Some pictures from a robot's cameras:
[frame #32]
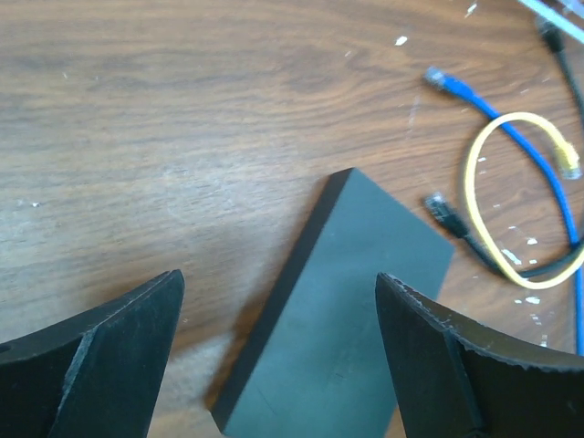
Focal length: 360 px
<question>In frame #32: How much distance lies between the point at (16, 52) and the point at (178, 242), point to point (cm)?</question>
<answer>11.4 centimeters</answer>
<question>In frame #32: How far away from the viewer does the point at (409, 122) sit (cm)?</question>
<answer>26.6 centimeters</answer>
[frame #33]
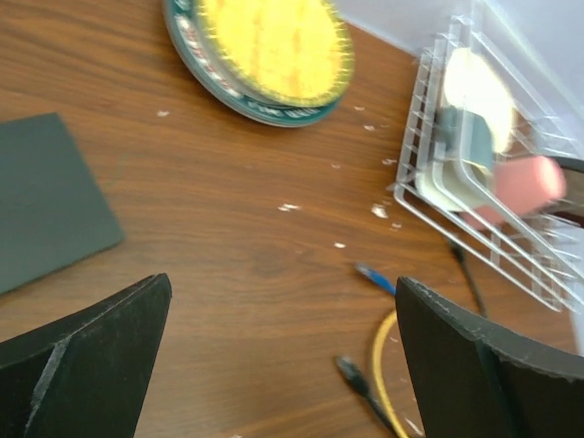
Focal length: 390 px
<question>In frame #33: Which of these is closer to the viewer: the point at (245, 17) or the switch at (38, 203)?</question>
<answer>The switch at (38, 203)</answer>
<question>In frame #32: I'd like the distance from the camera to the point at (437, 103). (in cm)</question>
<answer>28.0 centimeters</answer>
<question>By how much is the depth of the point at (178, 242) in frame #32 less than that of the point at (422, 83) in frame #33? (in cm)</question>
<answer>37.8 centimeters</answer>
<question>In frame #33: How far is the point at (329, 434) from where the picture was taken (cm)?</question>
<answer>34.6 centimeters</answer>
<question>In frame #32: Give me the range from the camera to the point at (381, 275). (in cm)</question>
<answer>14.1 centimeters</answer>
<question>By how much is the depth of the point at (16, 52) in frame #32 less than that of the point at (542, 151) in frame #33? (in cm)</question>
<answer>57.0 centimeters</answer>
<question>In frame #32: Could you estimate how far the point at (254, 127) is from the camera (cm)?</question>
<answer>21.2 centimeters</answer>
